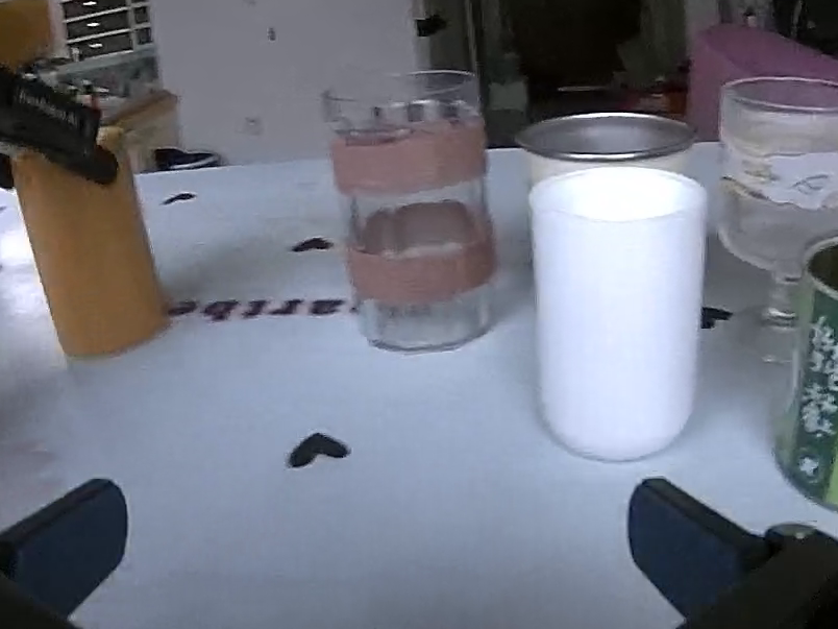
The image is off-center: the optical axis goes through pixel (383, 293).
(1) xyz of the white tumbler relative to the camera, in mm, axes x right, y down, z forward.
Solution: (76, 8, 255)
